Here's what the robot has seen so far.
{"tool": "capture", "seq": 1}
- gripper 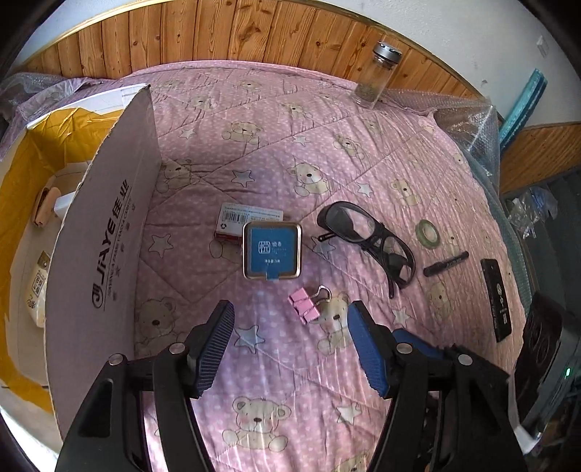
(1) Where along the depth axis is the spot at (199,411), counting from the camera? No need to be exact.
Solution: From where the picture was taken, the spot at (199,411) is about 15 centimeters away.
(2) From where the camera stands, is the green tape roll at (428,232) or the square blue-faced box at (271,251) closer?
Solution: Depth-wise, of the green tape roll at (428,232) and the square blue-faced box at (271,251), the nearer is the square blue-faced box.
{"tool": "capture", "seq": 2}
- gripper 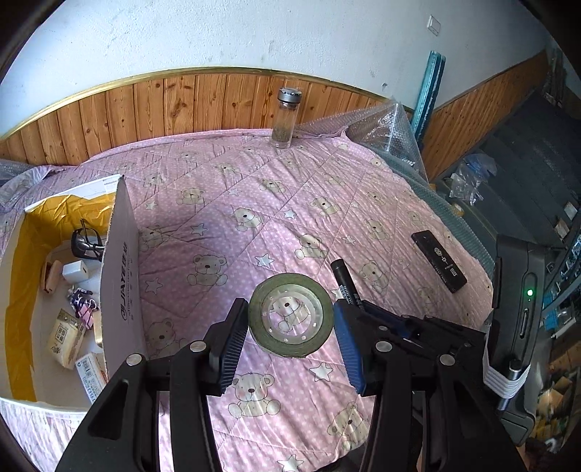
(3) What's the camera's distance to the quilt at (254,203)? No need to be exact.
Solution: From the lens, the quilt at (254,203) is about 44 centimeters away.
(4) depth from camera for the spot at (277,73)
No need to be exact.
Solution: From where the picture was taken, the spot at (277,73) is about 54 centimeters away.
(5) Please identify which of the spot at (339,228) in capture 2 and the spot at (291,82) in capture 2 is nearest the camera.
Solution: Between the spot at (339,228) in capture 2 and the spot at (291,82) in capture 2, the one closer to the camera is the spot at (339,228) in capture 2.
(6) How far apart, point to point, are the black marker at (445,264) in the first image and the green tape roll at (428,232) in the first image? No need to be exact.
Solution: The segment joining the black marker at (445,264) in the first image and the green tape roll at (428,232) in the first image has a length of 6 centimeters.
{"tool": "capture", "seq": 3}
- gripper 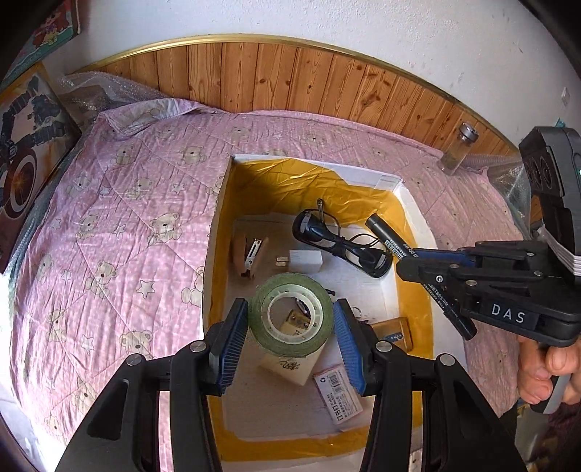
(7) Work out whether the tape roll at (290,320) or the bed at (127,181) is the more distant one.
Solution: Measured from the camera, the farther of the tape roll at (290,320) and the bed at (127,181) is the bed.
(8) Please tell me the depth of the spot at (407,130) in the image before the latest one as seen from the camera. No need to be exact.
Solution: The scene depth at the spot at (407,130) in the image before the latest one is 78 centimeters.
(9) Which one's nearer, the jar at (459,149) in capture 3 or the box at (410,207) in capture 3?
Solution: Comparing the jar at (459,149) in capture 3 with the box at (410,207) in capture 3, the nearer to the camera is the box.
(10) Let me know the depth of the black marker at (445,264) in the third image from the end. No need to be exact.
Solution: The black marker at (445,264) in the third image from the end is at a depth of 28 centimeters.
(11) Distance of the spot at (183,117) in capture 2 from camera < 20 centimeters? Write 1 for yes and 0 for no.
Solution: 0
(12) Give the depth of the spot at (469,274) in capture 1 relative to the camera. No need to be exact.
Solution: From where the picture was taken, the spot at (469,274) in capture 1 is about 30 centimeters away.
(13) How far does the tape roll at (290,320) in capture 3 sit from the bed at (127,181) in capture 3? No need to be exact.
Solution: The straight-line distance between the bed at (127,181) in capture 3 and the tape roll at (290,320) in capture 3 is 40 centimeters.
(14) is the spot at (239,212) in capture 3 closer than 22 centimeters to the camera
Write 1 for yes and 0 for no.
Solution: 0
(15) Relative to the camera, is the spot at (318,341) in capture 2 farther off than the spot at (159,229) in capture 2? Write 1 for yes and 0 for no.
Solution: 0
